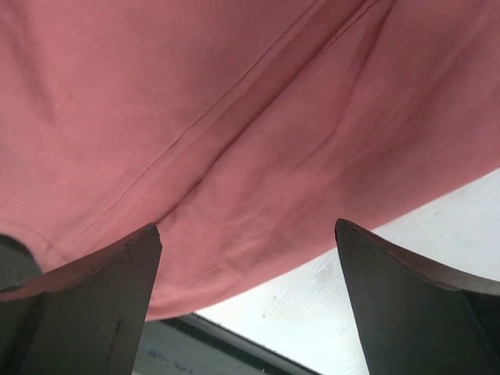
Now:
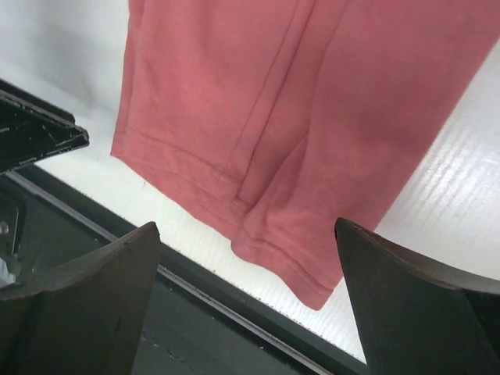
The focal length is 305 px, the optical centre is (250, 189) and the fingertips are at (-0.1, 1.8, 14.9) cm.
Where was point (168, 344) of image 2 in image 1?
[176, 362]
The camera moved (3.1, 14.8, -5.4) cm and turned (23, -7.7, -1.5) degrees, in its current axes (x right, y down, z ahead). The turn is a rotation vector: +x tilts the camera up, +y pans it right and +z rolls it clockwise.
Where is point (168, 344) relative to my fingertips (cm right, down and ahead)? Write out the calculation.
In image 1: (176, 362)
Lens distortion: small
Corrected for the turn = (176, 362) rotated by (-23, 7.7, 1.5) degrees = (189, 573)
Disparity in y = 573 - 344 = 229 px
Pixels from centre = 573 - 189 = 384 px
Depth = (focal length * move down - pixels from centre * move ahead) / disparity = (305 * 14.8 - 384 * (-5.4)) / 229 = (4514 - (-2073.6)) / 229 = 6587.6 / 229 = 28.8 cm
Right of the camera = (x - centre x) * depth / focal length = (168 - 250) * 28.8 / 305 = -7.7 cm
Down from the camera = (y - centre y) * depth / focal length = (344 - 189) * 28.8 / 305 = 14.6 cm
Offset = (right, down, depth) - fingertips = (-7.7, 14.6, 28.8) - (-0.1, 1.8, 14.9) = (-7.6, 12.8, 13.9) cm
Is that point where the fingertips would close? no
